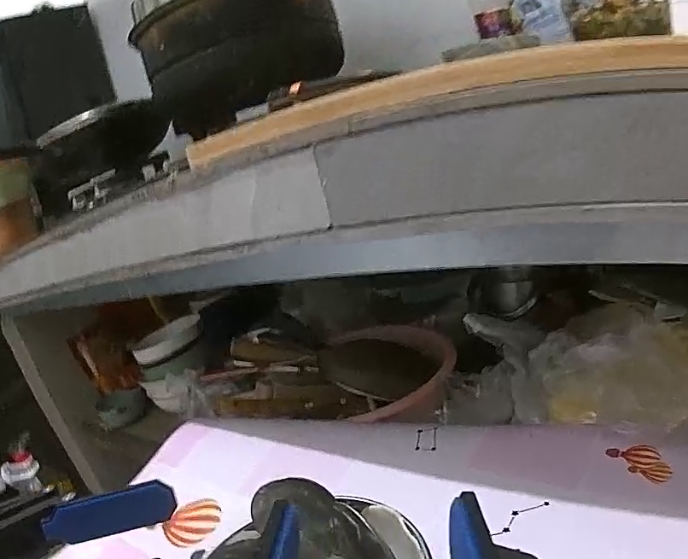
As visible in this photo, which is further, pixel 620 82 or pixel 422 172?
pixel 422 172

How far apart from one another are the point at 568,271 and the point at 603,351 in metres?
0.331

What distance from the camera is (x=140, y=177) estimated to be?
970 millimetres

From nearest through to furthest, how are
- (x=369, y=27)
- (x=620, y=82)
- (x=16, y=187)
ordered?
(x=620, y=82), (x=369, y=27), (x=16, y=187)

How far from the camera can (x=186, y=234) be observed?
0.438 meters

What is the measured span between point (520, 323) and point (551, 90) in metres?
0.431

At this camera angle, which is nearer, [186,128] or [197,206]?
[197,206]

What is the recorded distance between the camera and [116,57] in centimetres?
125.4

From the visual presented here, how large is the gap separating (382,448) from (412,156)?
0.286m

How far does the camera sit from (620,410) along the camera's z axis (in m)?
0.405

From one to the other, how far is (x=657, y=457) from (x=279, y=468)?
35.3 cm

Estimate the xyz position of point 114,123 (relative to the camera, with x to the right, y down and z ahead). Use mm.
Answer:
(-406, -295, 853)

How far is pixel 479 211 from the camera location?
289mm

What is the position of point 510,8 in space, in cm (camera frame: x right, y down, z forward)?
(23.7, -42.0, 68.7)

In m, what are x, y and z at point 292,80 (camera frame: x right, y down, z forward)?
(-0.067, -0.257, 0.637)

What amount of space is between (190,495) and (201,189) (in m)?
0.307

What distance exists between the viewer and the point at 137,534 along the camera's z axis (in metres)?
0.456

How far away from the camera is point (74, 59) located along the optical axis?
1.199 metres

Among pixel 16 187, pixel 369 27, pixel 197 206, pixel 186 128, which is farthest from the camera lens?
pixel 16 187

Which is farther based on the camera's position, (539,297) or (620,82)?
(539,297)

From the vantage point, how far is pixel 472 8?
2.400 ft

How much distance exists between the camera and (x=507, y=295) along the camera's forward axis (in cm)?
78.8

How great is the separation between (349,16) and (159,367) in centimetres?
72.3
